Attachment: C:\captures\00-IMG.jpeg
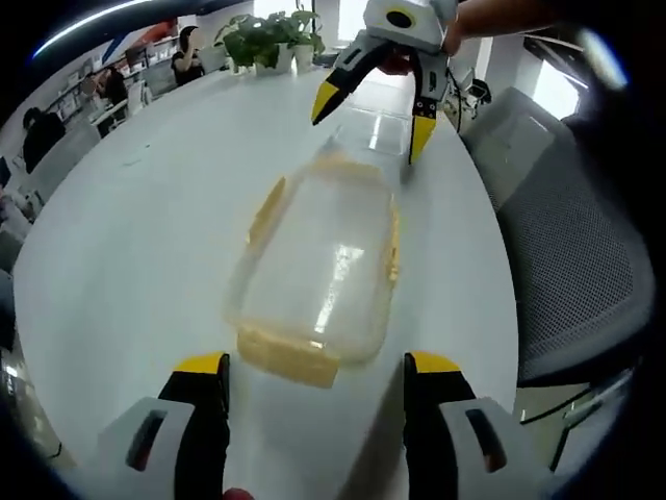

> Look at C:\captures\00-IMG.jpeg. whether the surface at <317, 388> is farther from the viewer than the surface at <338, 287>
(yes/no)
No.
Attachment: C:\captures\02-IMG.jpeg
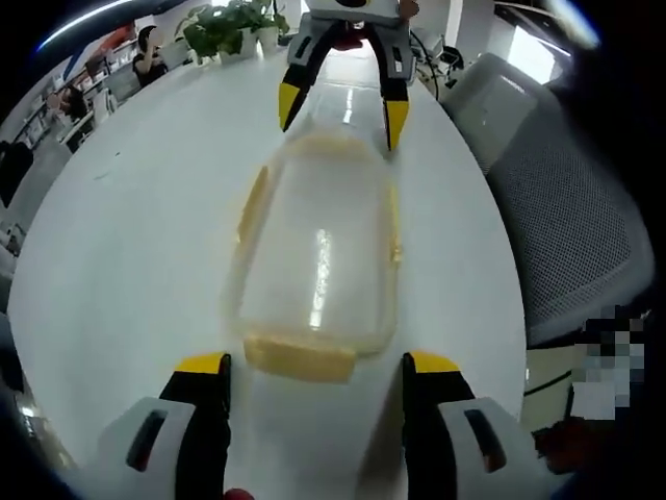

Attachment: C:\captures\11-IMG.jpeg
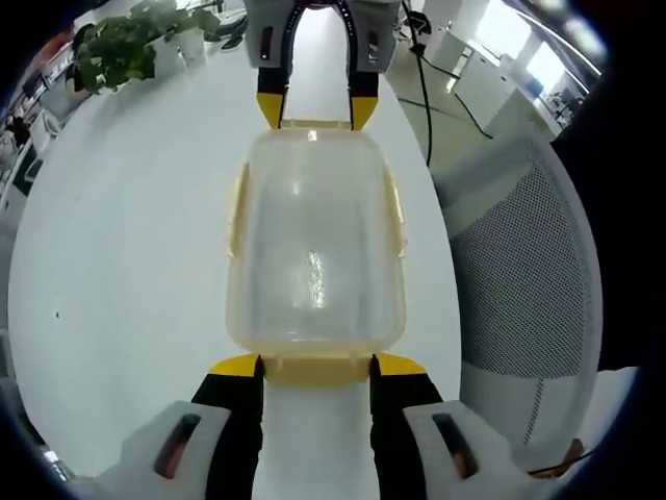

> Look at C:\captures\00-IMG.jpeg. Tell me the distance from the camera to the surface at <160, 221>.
18.6 cm.
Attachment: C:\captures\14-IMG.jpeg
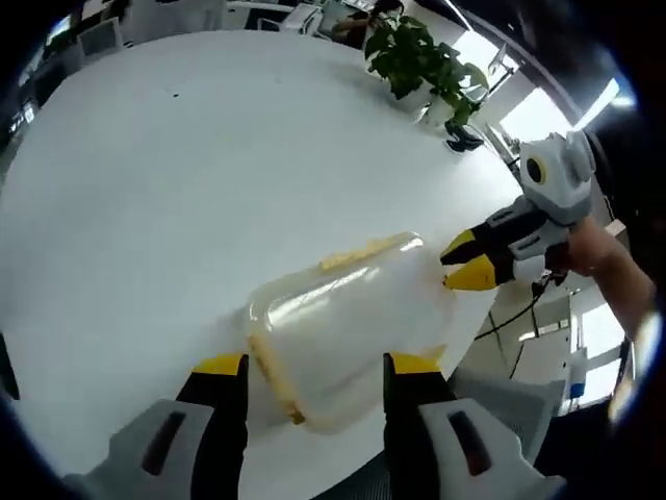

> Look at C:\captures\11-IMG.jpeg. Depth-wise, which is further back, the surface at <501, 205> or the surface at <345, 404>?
The surface at <501, 205>.
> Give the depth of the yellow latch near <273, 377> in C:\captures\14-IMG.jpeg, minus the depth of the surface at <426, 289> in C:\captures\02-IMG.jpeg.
2.3 cm.
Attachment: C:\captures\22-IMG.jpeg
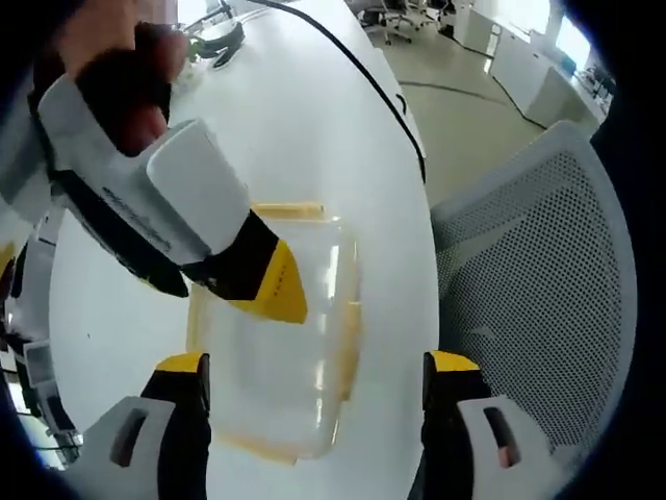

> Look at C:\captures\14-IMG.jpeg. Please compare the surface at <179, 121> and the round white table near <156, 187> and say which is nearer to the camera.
The round white table near <156, 187>.
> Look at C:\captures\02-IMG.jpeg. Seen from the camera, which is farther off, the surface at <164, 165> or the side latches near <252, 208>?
The surface at <164, 165>.
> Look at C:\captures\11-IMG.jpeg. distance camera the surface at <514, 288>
19.6 cm.
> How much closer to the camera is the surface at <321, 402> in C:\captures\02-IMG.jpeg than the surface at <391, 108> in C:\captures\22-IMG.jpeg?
14.4 cm.
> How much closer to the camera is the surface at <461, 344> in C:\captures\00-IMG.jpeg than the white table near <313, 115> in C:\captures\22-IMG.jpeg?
13.0 cm.
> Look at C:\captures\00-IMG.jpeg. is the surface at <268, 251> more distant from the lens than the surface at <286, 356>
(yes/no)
Yes.
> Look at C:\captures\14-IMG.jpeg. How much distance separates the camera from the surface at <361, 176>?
29.6 cm.
